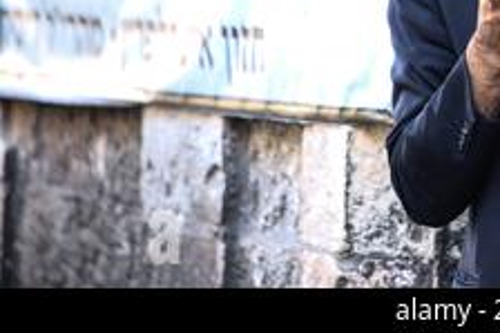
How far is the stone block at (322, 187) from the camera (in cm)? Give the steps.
Edges: (327, 124), (319, 249)
Actual size ≈ 37.7 cm
Size in the image = √((327 − 319)² + (249 − 124)²) = 125 px
Focal length ≈ 3910 px
Depth = focal length × actual size ÷ size in the image = 3910 × 37.7 ÷ 125 = 1179.3 cm
